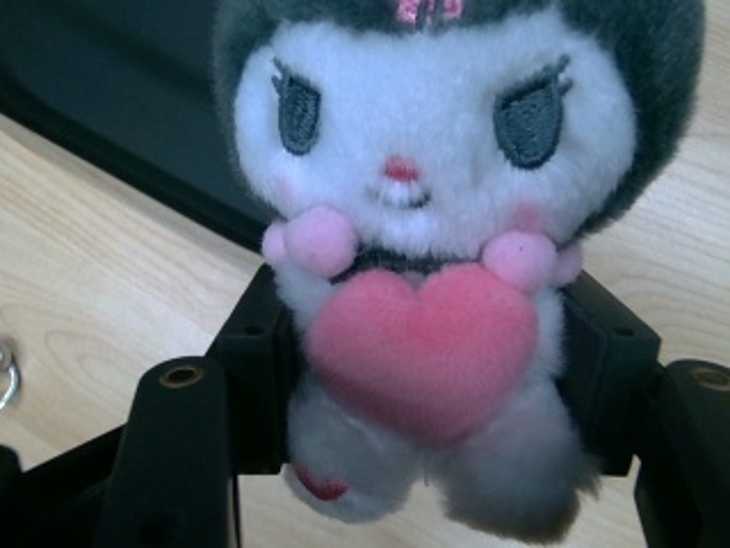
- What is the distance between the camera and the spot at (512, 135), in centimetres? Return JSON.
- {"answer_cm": 6.5}
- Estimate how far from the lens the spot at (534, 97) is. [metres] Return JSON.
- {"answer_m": 0.063}
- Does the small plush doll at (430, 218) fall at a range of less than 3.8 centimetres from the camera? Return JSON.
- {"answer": false}
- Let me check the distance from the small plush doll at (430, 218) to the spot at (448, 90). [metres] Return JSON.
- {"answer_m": 0.018}
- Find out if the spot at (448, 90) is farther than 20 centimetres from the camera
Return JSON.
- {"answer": false}
